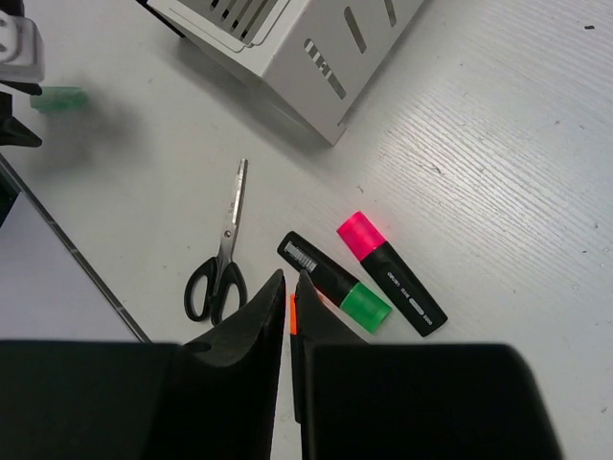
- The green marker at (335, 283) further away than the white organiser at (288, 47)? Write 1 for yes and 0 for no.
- 1
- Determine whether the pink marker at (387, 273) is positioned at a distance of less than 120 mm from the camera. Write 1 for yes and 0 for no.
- 0
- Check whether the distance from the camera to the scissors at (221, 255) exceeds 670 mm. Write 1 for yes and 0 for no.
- 0
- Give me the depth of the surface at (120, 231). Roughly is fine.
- It's about 405 mm away.
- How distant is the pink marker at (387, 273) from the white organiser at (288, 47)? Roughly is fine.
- approx 170 mm
